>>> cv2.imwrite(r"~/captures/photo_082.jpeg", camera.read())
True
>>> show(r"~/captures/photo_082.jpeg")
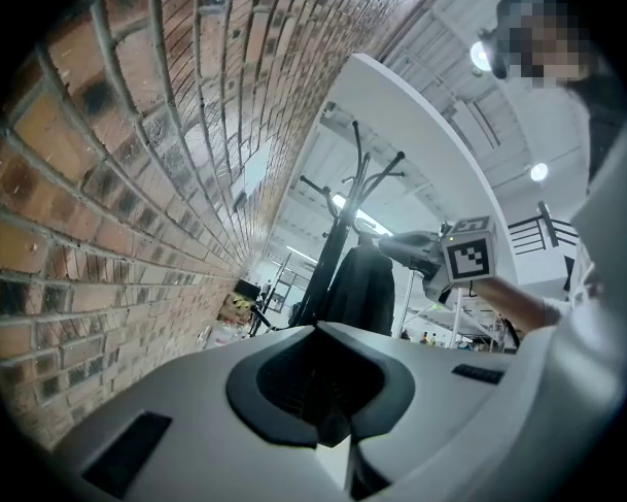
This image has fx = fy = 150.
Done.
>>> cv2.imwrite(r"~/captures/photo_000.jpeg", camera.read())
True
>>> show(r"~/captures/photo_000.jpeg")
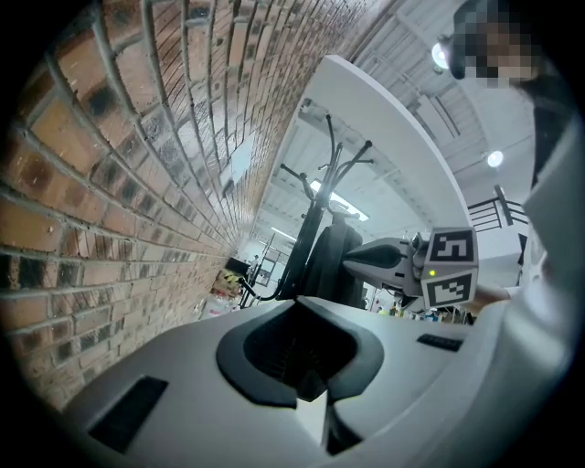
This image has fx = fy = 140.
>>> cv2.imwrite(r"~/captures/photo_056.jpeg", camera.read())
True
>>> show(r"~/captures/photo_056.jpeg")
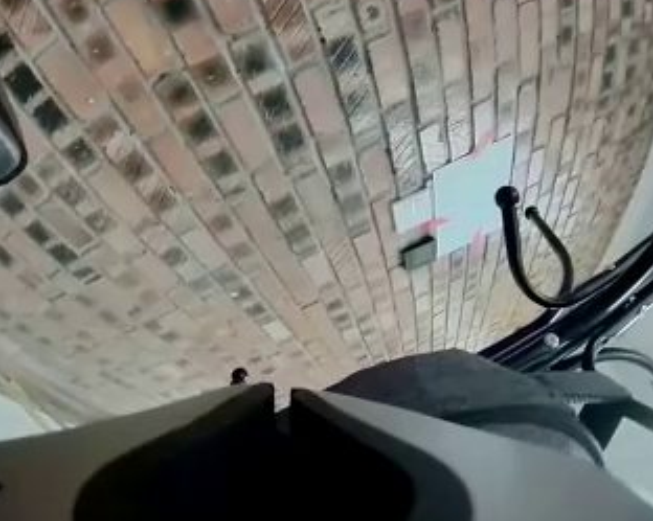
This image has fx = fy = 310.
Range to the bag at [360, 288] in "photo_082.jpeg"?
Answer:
26.0 centimetres.
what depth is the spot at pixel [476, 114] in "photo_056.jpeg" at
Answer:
53.2 centimetres.
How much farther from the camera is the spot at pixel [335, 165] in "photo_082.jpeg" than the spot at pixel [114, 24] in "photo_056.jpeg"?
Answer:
161.6 centimetres.
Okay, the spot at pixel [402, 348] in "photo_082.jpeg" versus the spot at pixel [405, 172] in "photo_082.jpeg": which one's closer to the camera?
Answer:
The spot at pixel [402, 348] in "photo_082.jpeg".
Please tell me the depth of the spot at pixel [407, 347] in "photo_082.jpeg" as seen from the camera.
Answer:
6.9 centimetres.
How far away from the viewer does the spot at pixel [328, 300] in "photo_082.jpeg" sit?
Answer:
31.6 centimetres.
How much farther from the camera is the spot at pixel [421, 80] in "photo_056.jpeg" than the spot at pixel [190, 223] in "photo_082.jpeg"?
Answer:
7.3 centimetres.
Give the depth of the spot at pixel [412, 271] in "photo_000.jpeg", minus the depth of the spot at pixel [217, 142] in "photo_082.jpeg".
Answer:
-15.6 centimetres.
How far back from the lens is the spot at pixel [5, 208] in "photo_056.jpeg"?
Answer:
37.3 centimetres.
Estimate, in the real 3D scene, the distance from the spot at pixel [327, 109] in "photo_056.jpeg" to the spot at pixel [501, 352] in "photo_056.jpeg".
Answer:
39.5 centimetres.
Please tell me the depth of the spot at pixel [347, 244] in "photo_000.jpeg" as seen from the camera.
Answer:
27.7 centimetres.
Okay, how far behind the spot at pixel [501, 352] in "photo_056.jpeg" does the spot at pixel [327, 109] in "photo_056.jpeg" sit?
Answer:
21.2 centimetres.
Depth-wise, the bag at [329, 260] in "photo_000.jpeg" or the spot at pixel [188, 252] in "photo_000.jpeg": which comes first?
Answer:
The bag at [329, 260] in "photo_000.jpeg".
